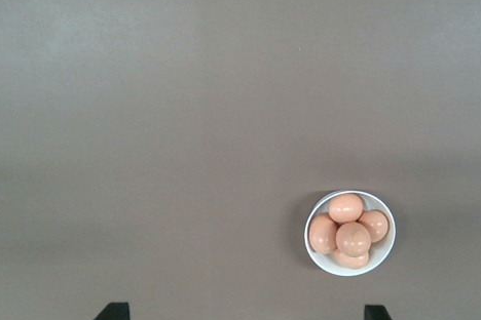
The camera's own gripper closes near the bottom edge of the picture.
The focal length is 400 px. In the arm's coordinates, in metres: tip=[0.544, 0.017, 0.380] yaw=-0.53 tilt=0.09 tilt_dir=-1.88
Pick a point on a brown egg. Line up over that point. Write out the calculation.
Brown egg: pixel (373, 218)
Going straight down, the gripper lands at: (260, 157)
Offset right in the image ≈ 0.146 m
Offset up in the image ≈ -0.077 m
Image right, in the arm's axes = (cos(yaw), sin(yaw)) = (cos(-0.53), sin(-0.53)) = (0.863, -0.506)
Image up, in the arm's axes = (-sin(yaw), cos(yaw)) = (0.506, 0.863)
Move = offset right · image right + offset up · image up = 0.146 · (0.863, -0.506) + (-0.077) · (0.506, 0.863) = (0.087, -0.140) m
Target = tip + move = (0.544, 0.017) + (0.087, -0.140) = (0.631, -0.123) m
Distance to move = √(0.087² + (-0.140)²) = 0.165 m
Lined up already (within 0.02 m)? 0.165 ≥ 0.02, so no
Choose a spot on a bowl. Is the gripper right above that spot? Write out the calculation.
Bowl: pixel (380, 249)
Going straight down, the gripper lands at: (260, 157)
Offset right in the image ≈ 0.157 m
Offset up in the image ≈ -0.120 m
Image right, in the arm's axes = (cos(yaw), sin(yaw)) = (cos(-0.53), sin(-0.53)) = (0.863, -0.506)
Image up, in the arm's axes = (-sin(yaw), cos(yaw)) = (0.506, 0.863)
Move = offset right · image right + offset up · image up = 0.157 · (0.863, -0.506) + (-0.120) · (0.506, 0.863) = (0.075, -0.183) m
Target = tip + move = (0.544, 0.017) + (0.075, -0.183) = (0.619, -0.166) m
Distance to move = √(0.075² + (-0.183)²) = 0.198 m
Lined up (within 0.02 m)? 0.198 ≥ 0.02, so no
